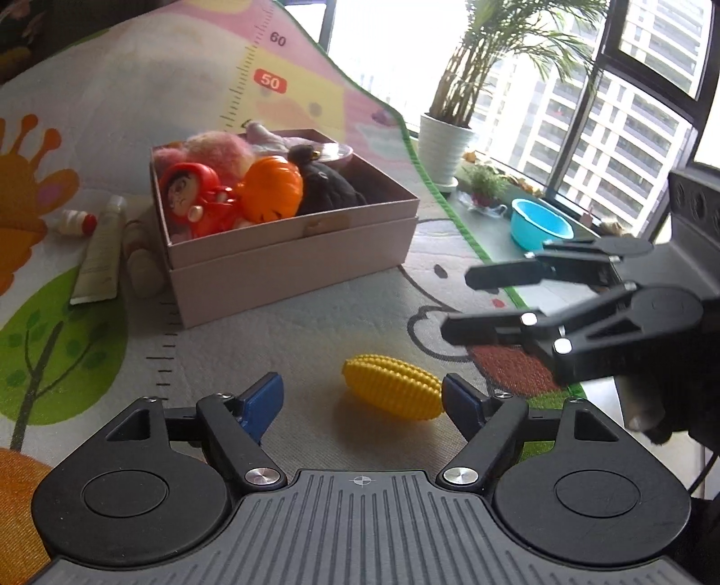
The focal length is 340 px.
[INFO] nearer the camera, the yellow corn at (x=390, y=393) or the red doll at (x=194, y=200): The yellow corn.
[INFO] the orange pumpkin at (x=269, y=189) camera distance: 23.1 centimetres.
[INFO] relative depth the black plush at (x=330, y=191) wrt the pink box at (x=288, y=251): 3.6 centimetres.
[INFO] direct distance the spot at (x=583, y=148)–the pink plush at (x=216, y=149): 200.6 centimetres.
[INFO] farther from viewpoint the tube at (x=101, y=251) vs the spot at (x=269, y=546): The tube at (x=101, y=251).
